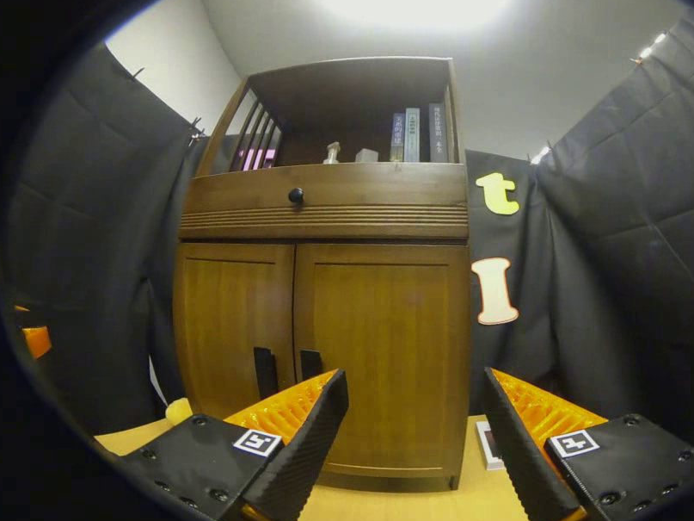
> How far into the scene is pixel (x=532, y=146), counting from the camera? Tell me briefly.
About 120.8 centimetres.
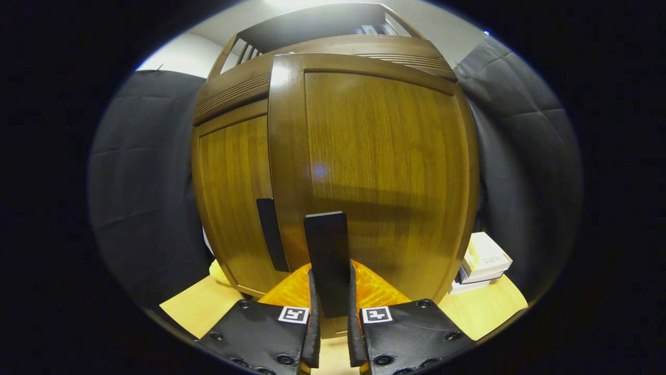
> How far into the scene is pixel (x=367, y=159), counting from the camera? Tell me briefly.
About 15.9 centimetres.
